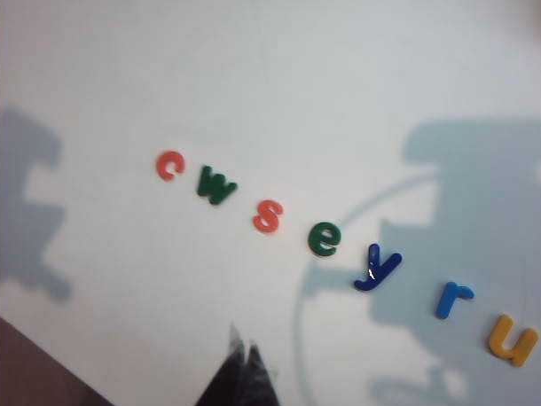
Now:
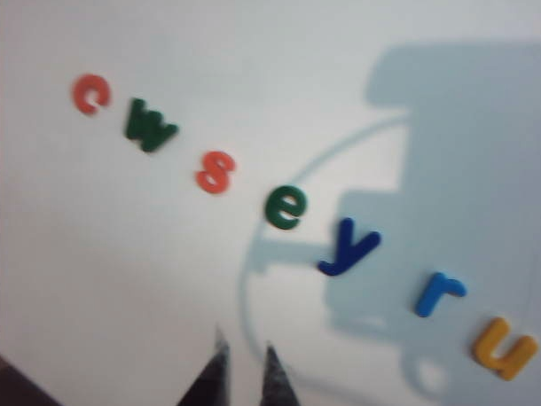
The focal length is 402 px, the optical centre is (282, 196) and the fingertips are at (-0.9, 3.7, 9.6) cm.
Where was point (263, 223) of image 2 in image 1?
[308, 253]
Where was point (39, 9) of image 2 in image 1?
[129, 106]
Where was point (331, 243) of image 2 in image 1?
[362, 265]
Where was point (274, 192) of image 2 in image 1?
[314, 228]
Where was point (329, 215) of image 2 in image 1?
[360, 243]
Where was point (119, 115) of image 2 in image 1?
[191, 179]
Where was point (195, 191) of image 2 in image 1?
[251, 233]
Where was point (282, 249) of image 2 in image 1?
[326, 275]
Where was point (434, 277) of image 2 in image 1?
[447, 285]
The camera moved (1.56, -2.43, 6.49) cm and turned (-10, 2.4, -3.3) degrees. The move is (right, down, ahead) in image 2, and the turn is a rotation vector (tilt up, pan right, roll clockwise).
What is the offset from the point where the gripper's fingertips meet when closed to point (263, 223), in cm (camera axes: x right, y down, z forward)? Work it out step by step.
Same point in image 1: (308, 253)
Lens distortion: small
With the camera's turn undone = (308, 253) rotated by (10, -2.4, 3.3) degrees = (290, 183)
Shift in y = 183 - 223 = -40 px
Pixels from centre = 183 - 196 = -13 px
Depth = (focal length × move down - pixels from centre × move ahead) / shift = (402 × (-2.43) - (-13) × 6.49) / (-40) = (-976.86 - (-84.37)) / (-40) = -892.49 / (-40) = 22.3 cm
Right of the camera = (x - centre x) × depth / focal length = (263 - 282) × 22.3 / 402 = -1.1 cm
Down from the camera = (y - centre y) × depth / focal length = (223 - 196) × 22.3 / 402 = 1.5 cm
Offset = (right, down, depth) - fingertips = (-1.1, 1.5, 22.3) - (-0.9, 3.7, 9.6) = (-0.2, -2.2, 12.7) cm
If I closed now, would that point be between the fingertips? no
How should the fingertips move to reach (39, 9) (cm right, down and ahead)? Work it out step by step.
Same point in image 1: (129, 106)
Lens distortion: small
With the camera's turn undone = (129, 106) rotated by (10, -2.4, 3.3) degrees = (108, 16)
Shift in x = 108 - 39 = 69 px
Pixels from centre = 108 - 282 = -174 px
Depth = (focal length × move right - pixels from centre × move ahead) / shift = (402 × 1.56 - (-174) × 6.49) / 69 = (627.12 - (-1129.26)) / 69 = 1756.38 / 69 = 25.5 cm
Right of the camera = (x - centre x) × depth / focal length = (39 - 282) × 25.5 / 402 = -15.4 cm
Down from the camera = (y - centre y) × depth / focal length = (9 - 196) × 25.5 / 402 = -11.9 cm
Offset = (right, down, depth) - fingertips = (-15.4, -11.9, 25.5) - (-0.9, 3.7, 9.6) = (-14.5, -15.6, 15.9) cm
If I closed now, would that point be between the fingertips? no
